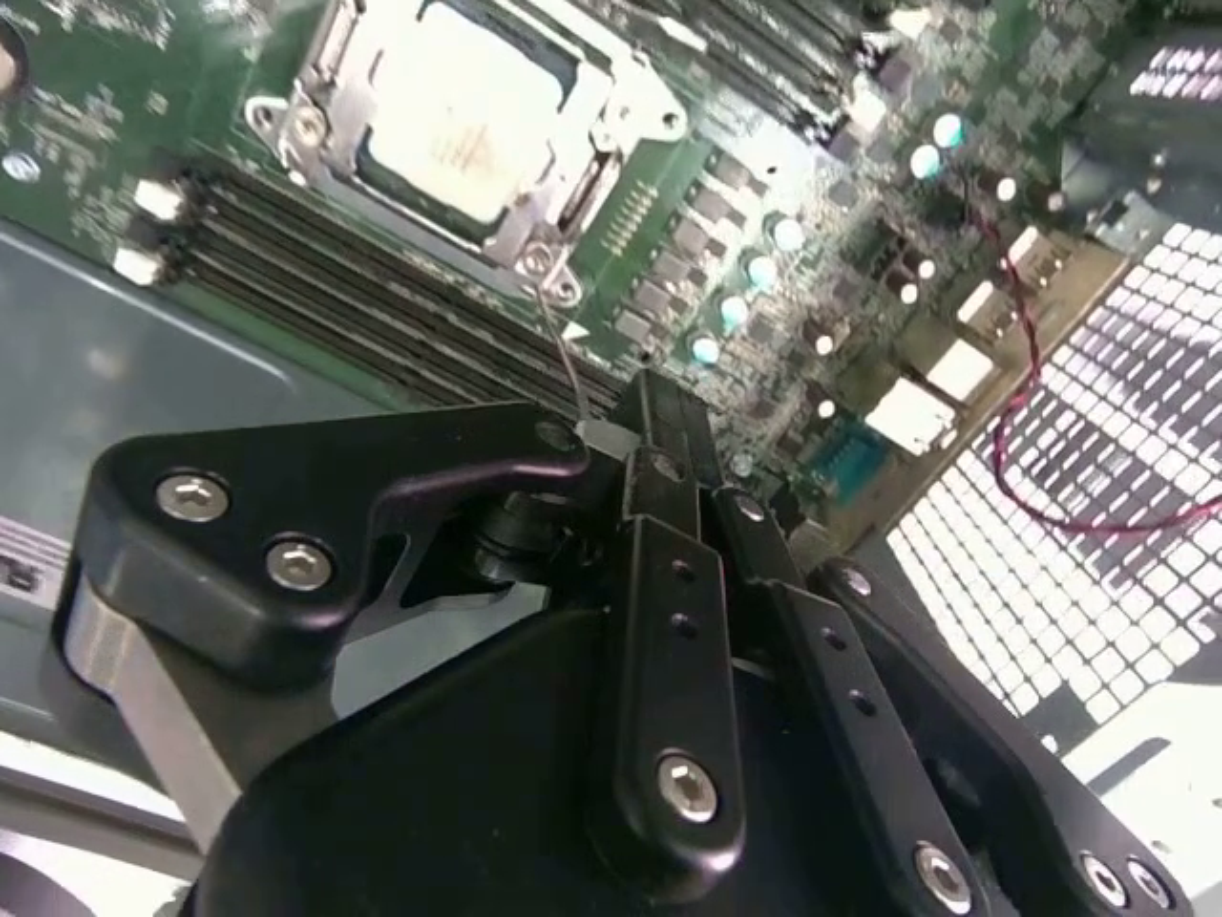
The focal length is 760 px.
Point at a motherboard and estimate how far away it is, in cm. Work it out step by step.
Pixel: (732, 190)
Edges: (115, 270), (1114, 270)
Apparent size = 1114 - 115 = 999 px
True size: about 27.0 cm
Distance from the camera = focal length * true size / apparent size = 760 * 27.0 / 999 = 20.5 cm
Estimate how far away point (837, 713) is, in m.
0.079
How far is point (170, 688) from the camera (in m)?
0.066
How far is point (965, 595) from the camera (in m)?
0.195
